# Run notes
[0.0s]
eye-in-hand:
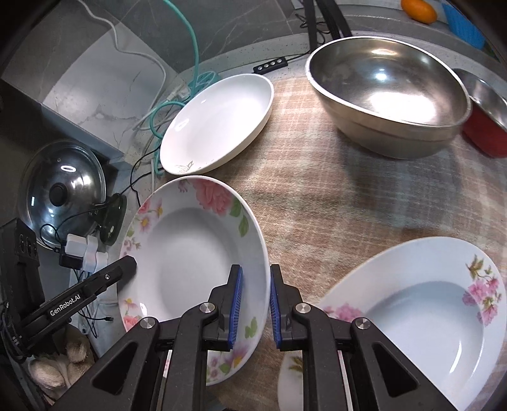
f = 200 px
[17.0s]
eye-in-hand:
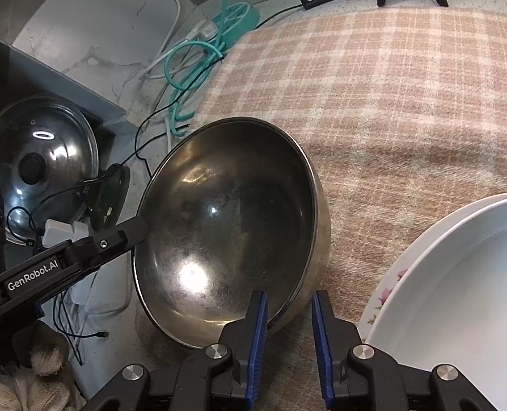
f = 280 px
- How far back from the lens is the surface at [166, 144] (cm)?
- 40.5 centimeters
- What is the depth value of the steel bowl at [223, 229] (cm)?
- 18.9 centimeters
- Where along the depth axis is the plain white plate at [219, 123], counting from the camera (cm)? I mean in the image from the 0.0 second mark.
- 25.3 centimeters
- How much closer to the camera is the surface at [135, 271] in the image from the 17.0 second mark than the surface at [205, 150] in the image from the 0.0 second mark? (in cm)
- 6.3 centimeters
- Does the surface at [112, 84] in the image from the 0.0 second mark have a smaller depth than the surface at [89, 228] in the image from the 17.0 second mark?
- Yes
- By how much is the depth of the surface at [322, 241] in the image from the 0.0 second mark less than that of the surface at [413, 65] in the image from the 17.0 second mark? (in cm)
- 3.1 centimeters
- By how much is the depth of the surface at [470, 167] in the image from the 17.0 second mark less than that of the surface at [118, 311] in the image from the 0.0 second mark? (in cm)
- 15.7 centimeters
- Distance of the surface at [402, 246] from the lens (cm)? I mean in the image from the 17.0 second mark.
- 15.5 centimeters
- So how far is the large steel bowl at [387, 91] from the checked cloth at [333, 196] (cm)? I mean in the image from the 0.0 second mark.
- 14.5 centimeters
